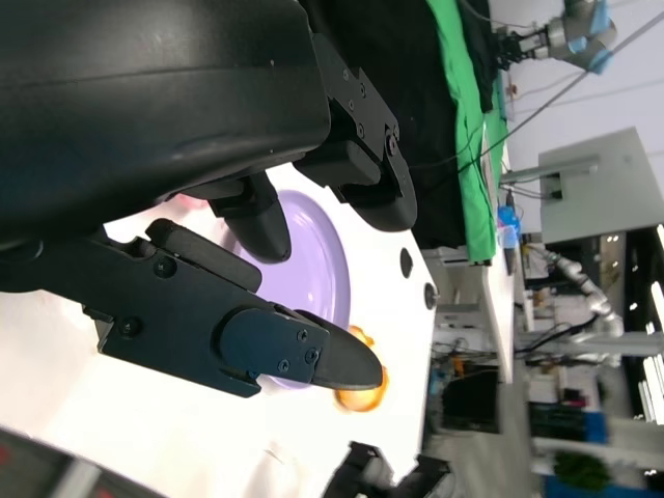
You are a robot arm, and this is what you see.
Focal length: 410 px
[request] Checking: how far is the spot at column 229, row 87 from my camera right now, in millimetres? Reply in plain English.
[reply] The distance from the camera to the spot at column 229, row 87 is 71 millimetres.
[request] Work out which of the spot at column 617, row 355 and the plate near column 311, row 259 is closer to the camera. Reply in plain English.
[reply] Looking at the spot at column 617, row 355 and the plate near column 311, row 259, what sits nearer the lens is the plate near column 311, row 259.
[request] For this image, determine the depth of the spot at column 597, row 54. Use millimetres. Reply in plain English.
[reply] The distance from the camera to the spot at column 597, row 54 is 1217 millimetres.
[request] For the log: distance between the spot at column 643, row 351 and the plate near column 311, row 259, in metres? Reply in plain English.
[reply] The spot at column 643, row 351 and the plate near column 311, row 259 sit about 2.371 metres from each other.
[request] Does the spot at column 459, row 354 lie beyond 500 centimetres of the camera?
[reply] nope
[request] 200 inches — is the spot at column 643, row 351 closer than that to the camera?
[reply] yep
